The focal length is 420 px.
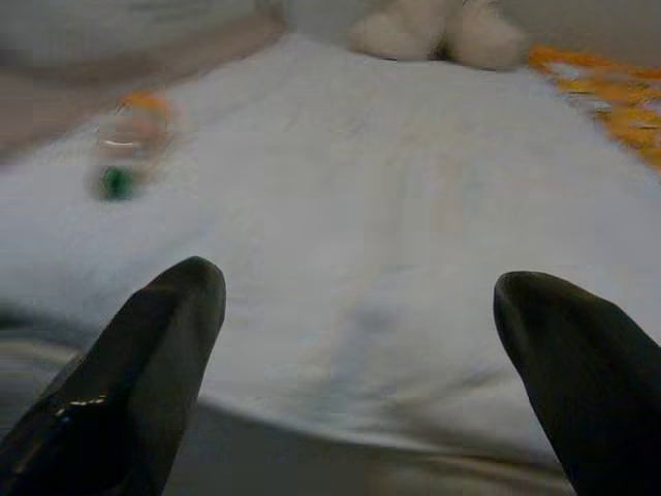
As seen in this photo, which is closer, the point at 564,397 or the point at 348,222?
the point at 564,397

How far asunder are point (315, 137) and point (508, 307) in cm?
49.1

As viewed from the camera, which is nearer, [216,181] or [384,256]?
[384,256]

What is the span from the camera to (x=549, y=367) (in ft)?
0.267

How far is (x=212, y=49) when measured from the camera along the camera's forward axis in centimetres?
89.4

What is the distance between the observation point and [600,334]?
0.226 feet

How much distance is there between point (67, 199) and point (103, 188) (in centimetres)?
3.1

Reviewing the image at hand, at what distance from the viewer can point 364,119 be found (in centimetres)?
64.8

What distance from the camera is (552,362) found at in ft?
0.264

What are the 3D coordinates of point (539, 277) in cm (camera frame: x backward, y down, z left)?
(-9.3, 0.6, -4.7)

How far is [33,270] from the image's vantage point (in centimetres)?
32.8

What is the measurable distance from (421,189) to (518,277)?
0.379 metres

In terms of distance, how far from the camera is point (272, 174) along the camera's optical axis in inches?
17.92

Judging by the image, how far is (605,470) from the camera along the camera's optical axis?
0.068 meters

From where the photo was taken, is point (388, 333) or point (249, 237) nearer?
point (388, 333)

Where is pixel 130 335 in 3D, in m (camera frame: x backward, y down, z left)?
(-0.065, 0.013, 0.031)

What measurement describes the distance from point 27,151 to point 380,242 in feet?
1.238

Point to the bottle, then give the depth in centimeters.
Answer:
(127, 145), 42.2 centimeters
